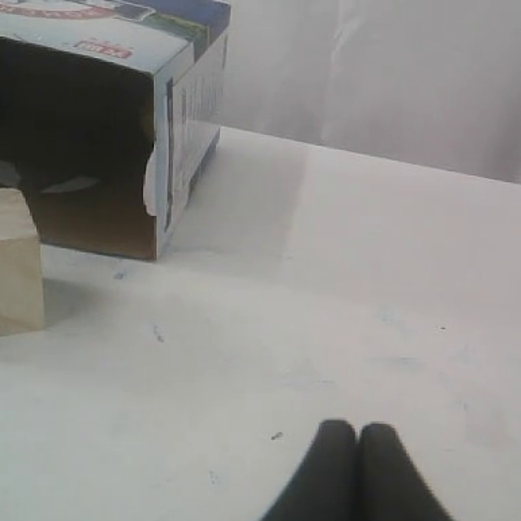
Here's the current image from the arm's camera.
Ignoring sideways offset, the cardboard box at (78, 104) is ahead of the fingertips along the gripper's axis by 0.319 m.
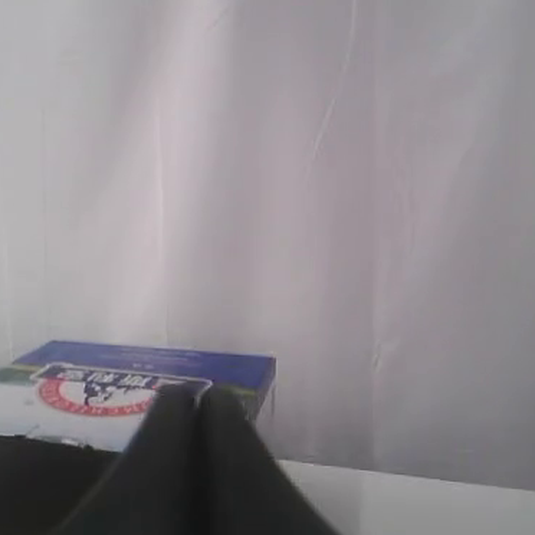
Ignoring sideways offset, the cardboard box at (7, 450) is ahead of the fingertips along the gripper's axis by 0.326 m.
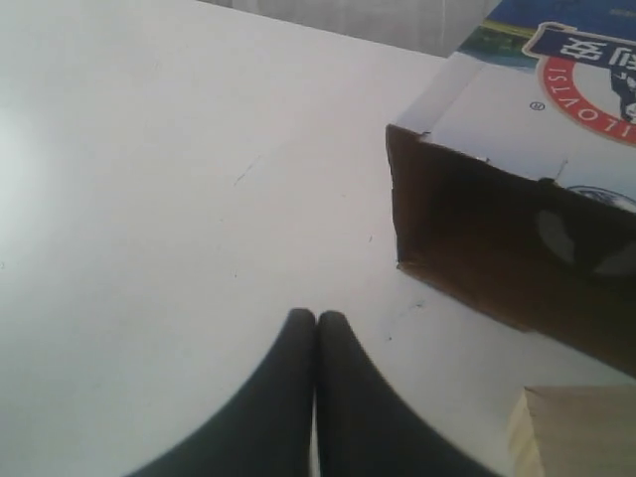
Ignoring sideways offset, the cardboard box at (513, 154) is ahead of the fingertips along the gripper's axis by 0.150 m.
